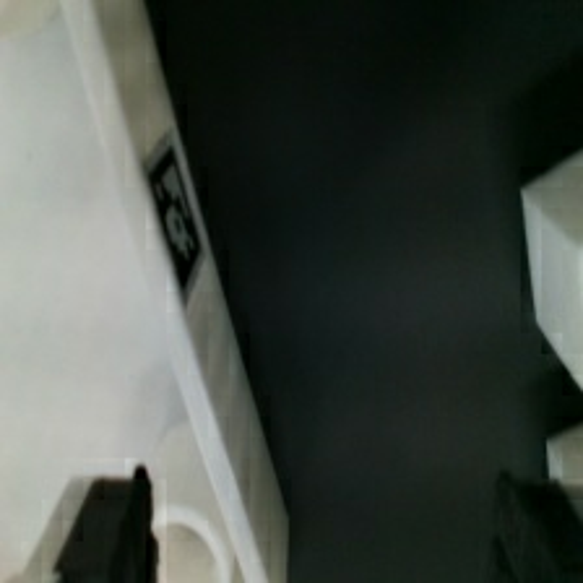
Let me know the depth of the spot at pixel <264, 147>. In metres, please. around 0.13 metres
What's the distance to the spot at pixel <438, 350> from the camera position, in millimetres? around 145 millimetres
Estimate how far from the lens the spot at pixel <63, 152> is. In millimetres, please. around 127 millimetres
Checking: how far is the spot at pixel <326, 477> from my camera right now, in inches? around 6 inches
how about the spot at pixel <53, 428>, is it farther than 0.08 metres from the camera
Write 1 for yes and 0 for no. 1
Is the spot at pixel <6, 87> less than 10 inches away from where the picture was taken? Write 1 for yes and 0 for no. 1
